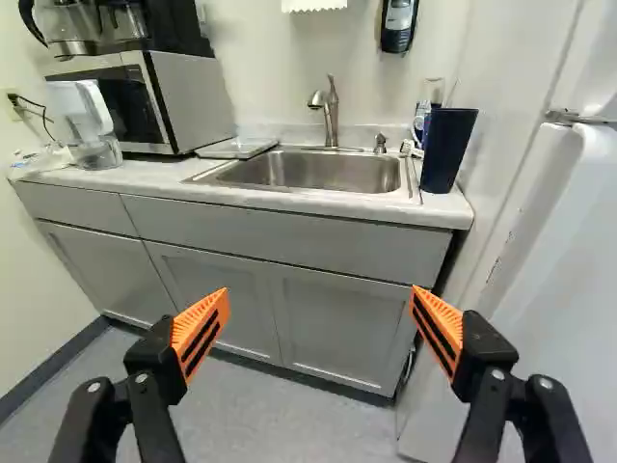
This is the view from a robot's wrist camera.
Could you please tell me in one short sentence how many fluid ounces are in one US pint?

There are 16 US fluid ounces in one US pint.

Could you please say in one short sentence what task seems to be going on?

The gripper is open and empty in front of a kitchen sink, but the exact task isn't clear.

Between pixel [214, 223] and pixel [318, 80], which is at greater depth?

pixel [318, 80]

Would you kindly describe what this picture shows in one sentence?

The picture shows a small kitchen area with a metal sink set in a light counter above grey cabinets, a microwave on the left, a dark cup on the right, and two gripper fingers in the foreground.

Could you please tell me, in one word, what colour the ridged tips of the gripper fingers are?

Orange

